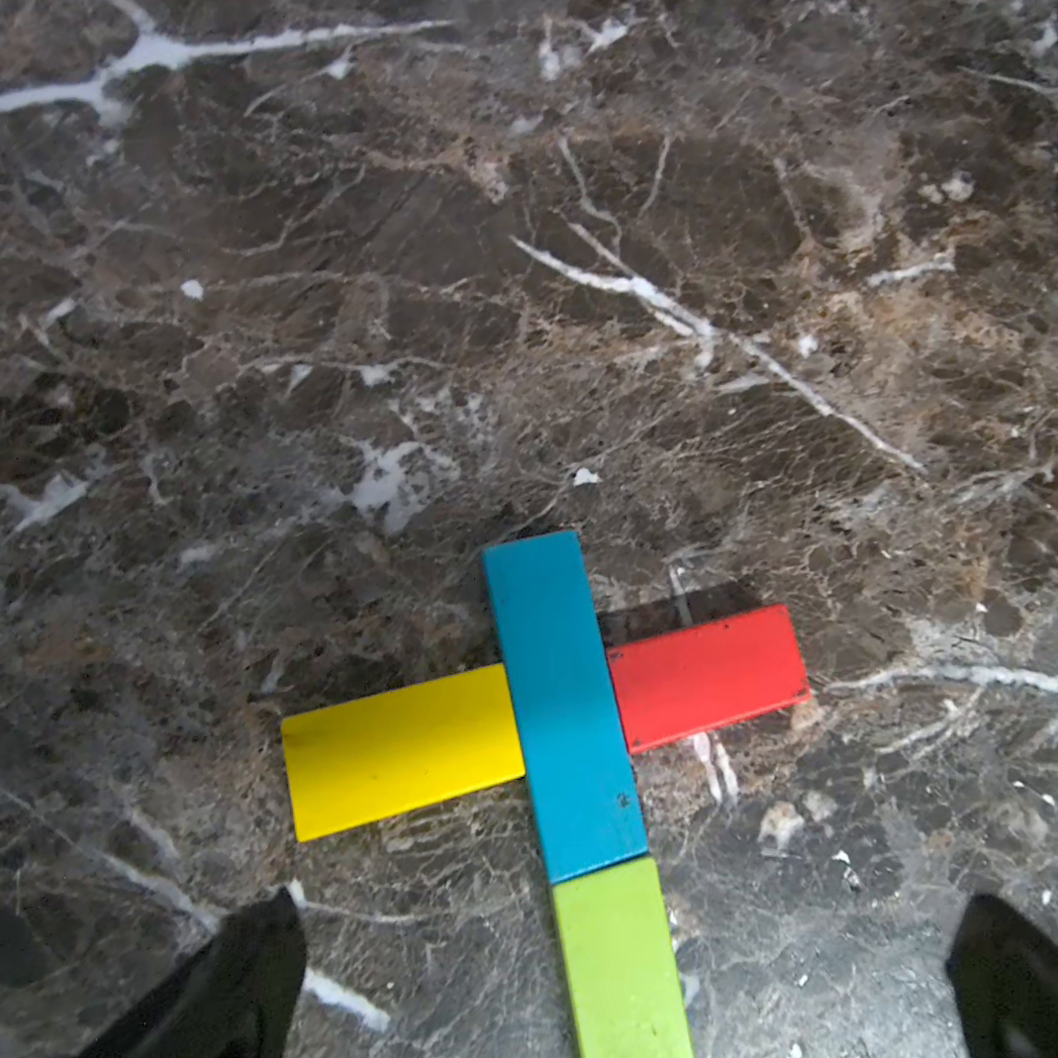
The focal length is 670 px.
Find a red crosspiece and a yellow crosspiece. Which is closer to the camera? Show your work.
Red crosspiece: pixel (707, 676), depth ≈ 20.1 cm
Yellow crosspiece: pixel (400, 750), depth ≈ 17.9 cm
Compare the depths: 17.9 < 20.1
Closer to the camera: yellow crosspiece
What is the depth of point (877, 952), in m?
0.207
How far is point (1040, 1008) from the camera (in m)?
0.076
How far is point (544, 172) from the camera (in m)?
0.246
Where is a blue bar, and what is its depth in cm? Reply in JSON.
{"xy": [566, 703], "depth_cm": 19.0}
